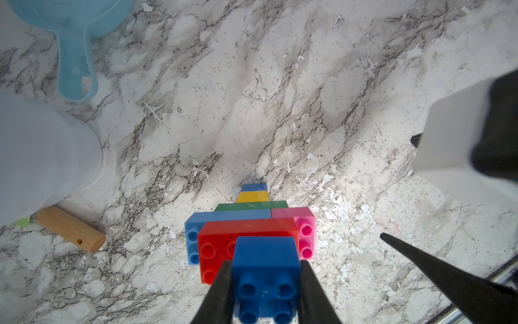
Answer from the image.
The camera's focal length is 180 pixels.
To grasp the wooden handle at <53, 218>, the jaws have to slide left.
Compared with the fingertips, the red block at <218, 234> sits off to the side by 2 centimeters left.
The along-axis distance from the fingertips to the red block at <218, 234> works out to 1 centimeter.
Only counting the approach direction, the wooden handle at <53, 218> is forward of the fingertip plane by 11 centimeters.
